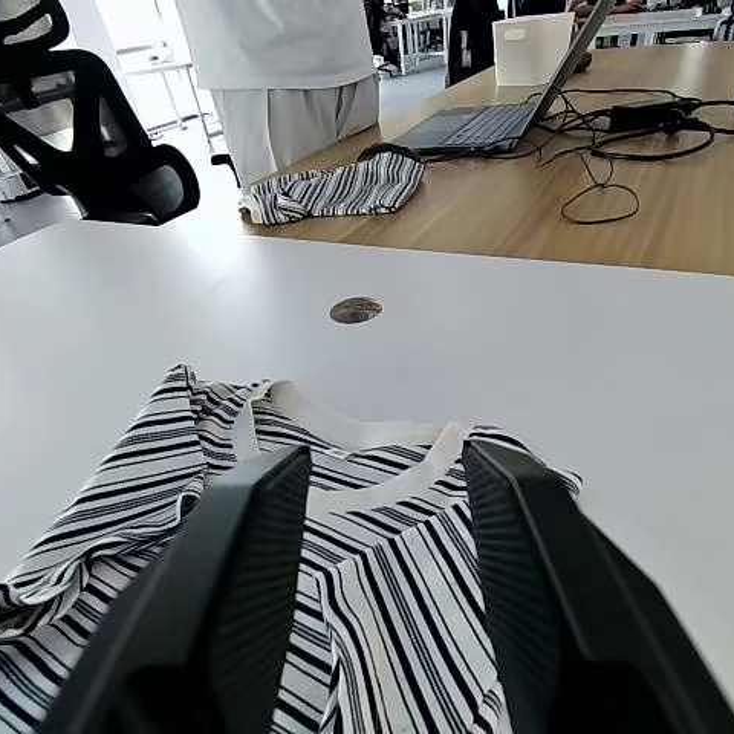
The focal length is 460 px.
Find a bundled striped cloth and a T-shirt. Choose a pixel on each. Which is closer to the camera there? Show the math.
Bundled striped cloth: at (375, 184), depth ~ 63.7 cm
T-shirt: at (250, 45), depth ~ 75.9 cm
Comparison: 63.7 < 75.9
Closer to the camera: bundled striped cloth
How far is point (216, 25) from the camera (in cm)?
75.3
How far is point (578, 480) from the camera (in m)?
0.236
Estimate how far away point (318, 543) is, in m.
0.227
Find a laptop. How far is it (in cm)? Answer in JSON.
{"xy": [497, 126], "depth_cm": 77.3}
